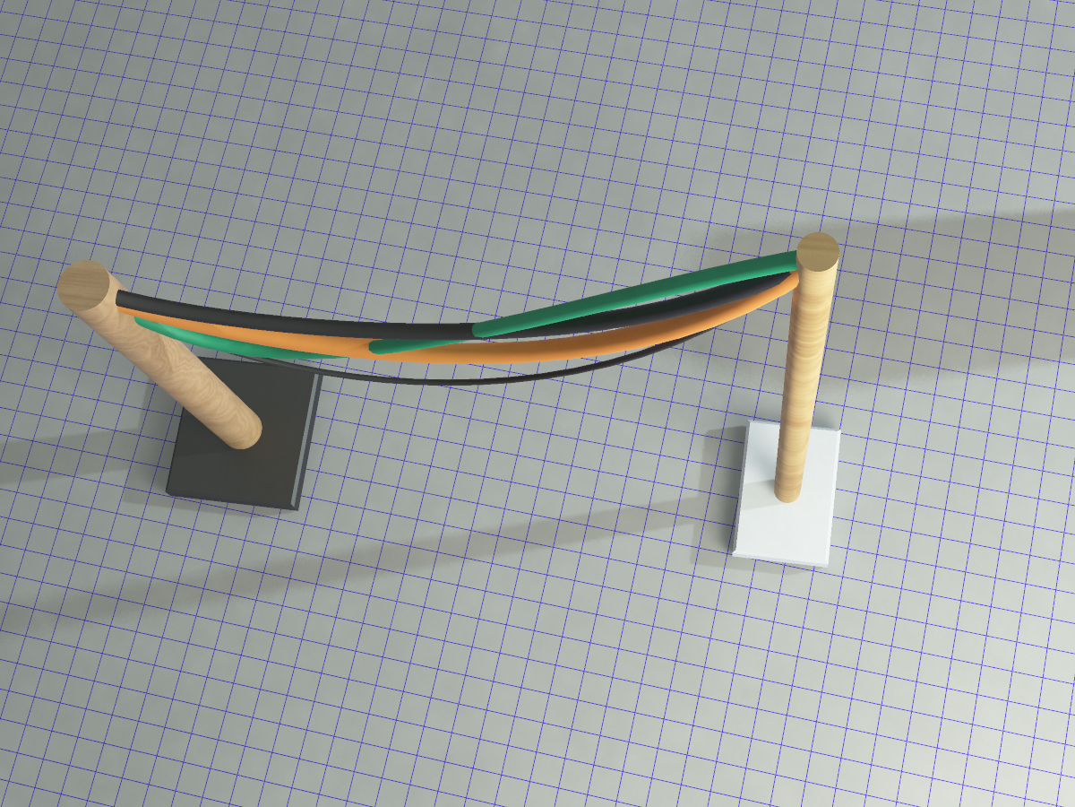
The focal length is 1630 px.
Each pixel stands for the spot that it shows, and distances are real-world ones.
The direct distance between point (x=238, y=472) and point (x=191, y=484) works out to 3.3 cm.
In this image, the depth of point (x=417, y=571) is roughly 105.6 cm.
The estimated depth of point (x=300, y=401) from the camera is 108.3 cm.
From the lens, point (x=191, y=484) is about 107.5 cm away.
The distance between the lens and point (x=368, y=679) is 104.0 cm.
